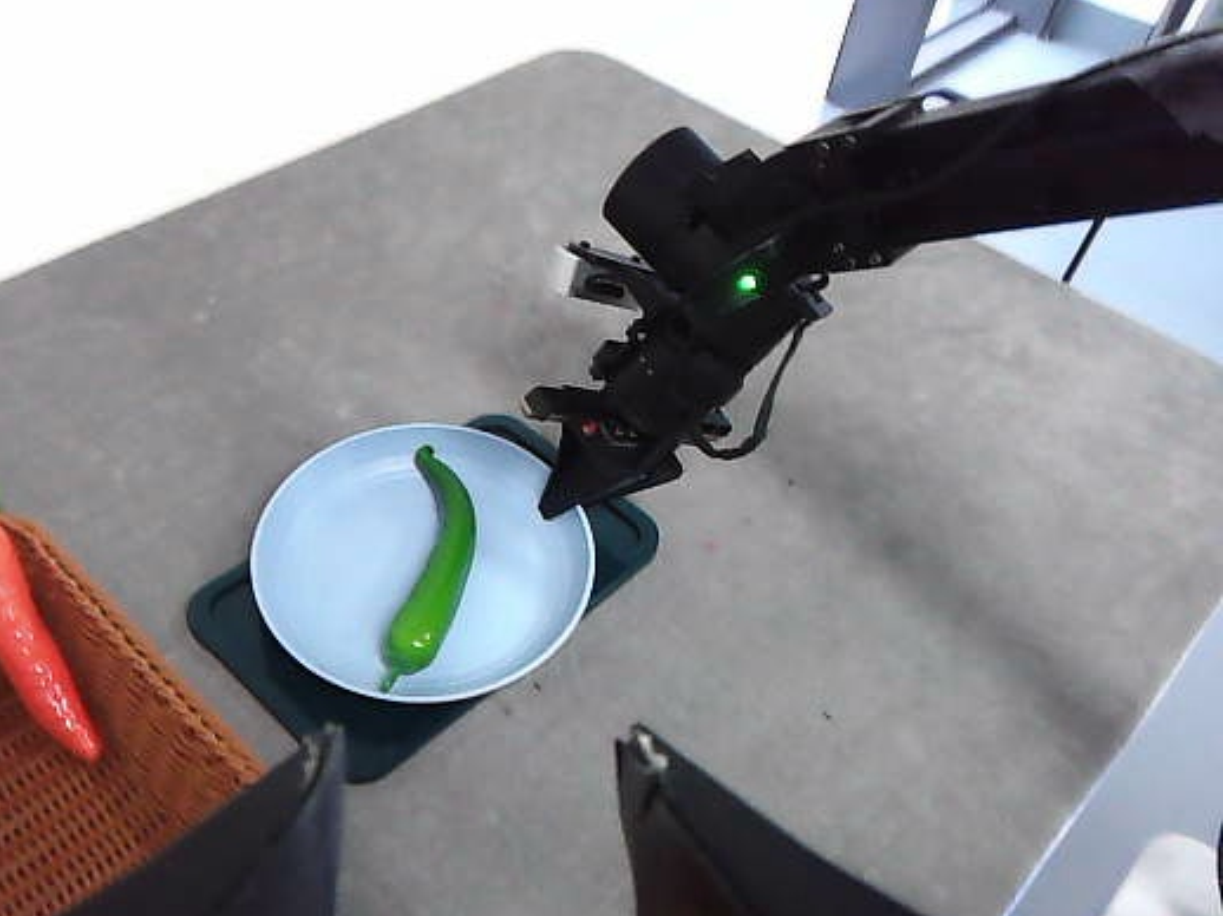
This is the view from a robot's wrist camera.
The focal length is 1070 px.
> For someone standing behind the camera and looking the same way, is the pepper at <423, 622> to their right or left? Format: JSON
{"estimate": "left"}
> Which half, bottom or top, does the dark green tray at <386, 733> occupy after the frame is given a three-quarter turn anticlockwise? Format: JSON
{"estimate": "top"}
